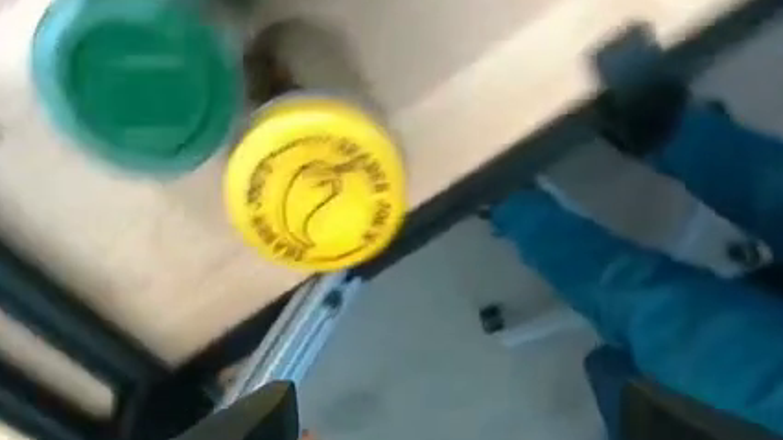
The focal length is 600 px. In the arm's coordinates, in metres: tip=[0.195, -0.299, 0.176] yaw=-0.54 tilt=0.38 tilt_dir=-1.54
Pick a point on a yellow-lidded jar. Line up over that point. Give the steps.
Yellow-lidded jar: at (314, 181)
Where the gripper would land: (379, 222)
Offset right in the picture: about -0.017 m
Offset up in the picture: about 0.012 m
Picture right, in the arm's axes = (cos(yaw), sin(yaw)) = (cos(-0.54), sin(-0.54)) = (0.858, -0.514)
Picture up, in the arm's axes = (-sin(yaw), cos(yaw)) = (0.514, 0.858)
Move = offset right * picture right + offset up * picture up = -0.017 * (0.858, -0.514) + 0.012 * (0.514, 0.858) = (-0.008, 0.019) m
Goal = tip + move = (0.195, -0.299) + (-0.008, 0.019) = (0.187, -0.280) m
Distance to move = sqrt((-0.008)^2 + 0.019^2) = 0.021 m
Already lined up (within 0.02 m)? 0.021 >= 0.02, so no
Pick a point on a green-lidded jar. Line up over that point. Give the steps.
Green-lidded jar: at (137, 74)
Where the gripper would land: (379, 222)
Offset right in the picture: about -0.054 m
Offset up in the picture: about 0.041 m
Picture right, in the arm's axes = (cos(yaw), sin(yaw)) = (cos(-0.54), sin(-0.54)) = (0.858, -0.514)
Picture up, in the arm's axes = (-sin(yaw), cos(yaw)) = (0.514, 0.858)
Move = offset right * picture right + offset up * picture up = -0.054 * (0.858, -0.514) + 0.041 * (0.514, 0.858) = (-0.025, 0.063) m
Goal = tip + move = (0.195, -0.299) + (-0.025, 0.063) = (0.170, -0.236) m
Distance to move = sqrt((-0.025)^2 + 0.063^2) = 0.068 m
Already lined up (within 0.02 m)? 0.068 >= 0.02, so no
